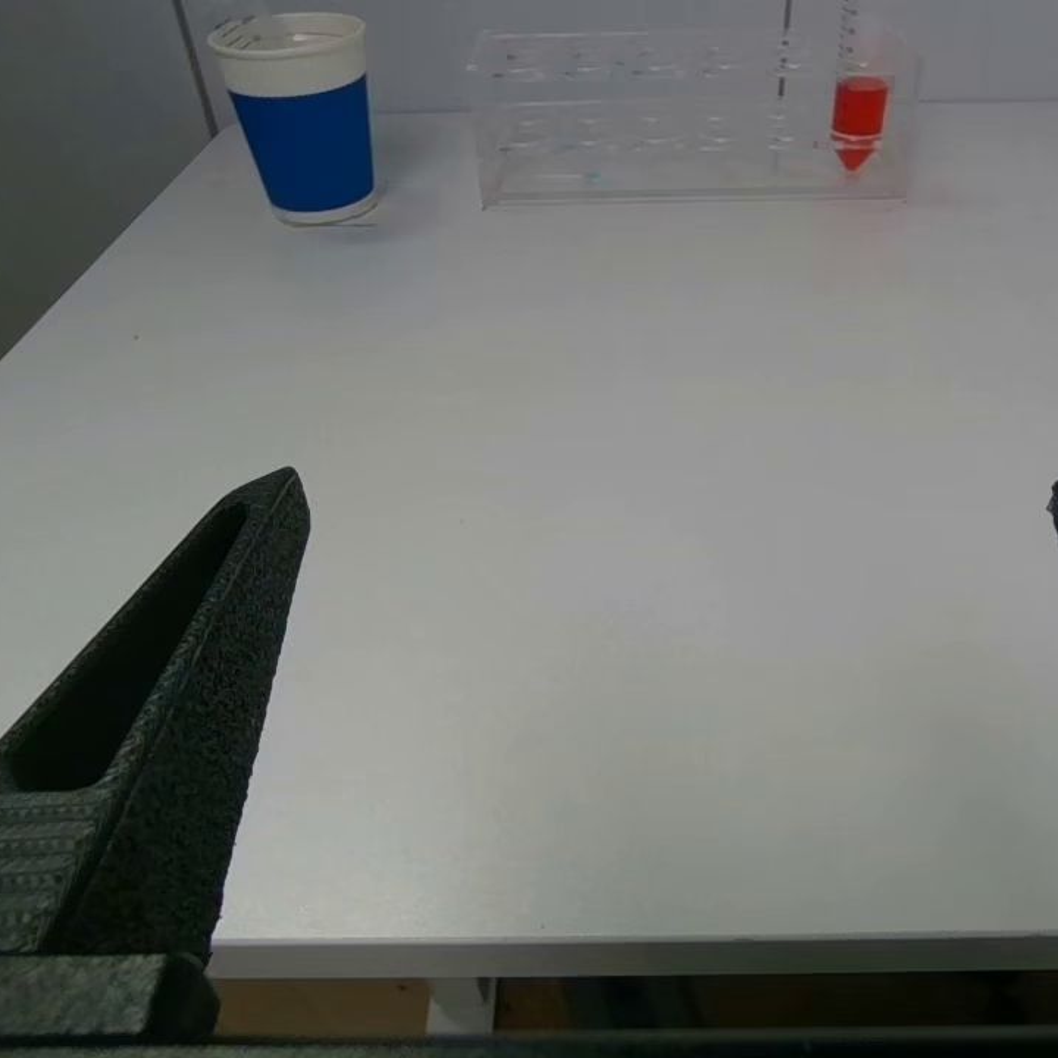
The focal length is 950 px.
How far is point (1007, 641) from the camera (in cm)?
28.0
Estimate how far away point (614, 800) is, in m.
0.244
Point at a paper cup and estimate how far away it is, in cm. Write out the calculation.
Position in the image: (294, 68)
Endpoints: (242, 123), (368, 114)
Apparent span = √((368 - 242)² + (123 - 114)²) = 126 px
Real span ≈ 6.4 cm
Distance from the camera = focal length · real span / apparent span = 950 · 6.4 / 126 = 48.3 cm
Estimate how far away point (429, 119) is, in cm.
66.1
